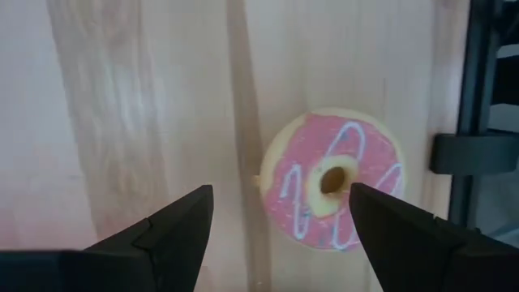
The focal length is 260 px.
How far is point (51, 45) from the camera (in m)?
0.137
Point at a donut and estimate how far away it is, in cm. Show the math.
Position in the image: (334, 149)
Opposite edges: (281, 229), (377, 122)
Size in the image = sqrt((377 - 281)**2 + (229 - 122)**2) = 144 px
True size ~ 7.8 cm
Depth = focal length * true size / size in the image = 260 * 7.8 / 144 = 14.1 cm
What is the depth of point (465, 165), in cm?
17.2
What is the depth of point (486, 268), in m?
0.050
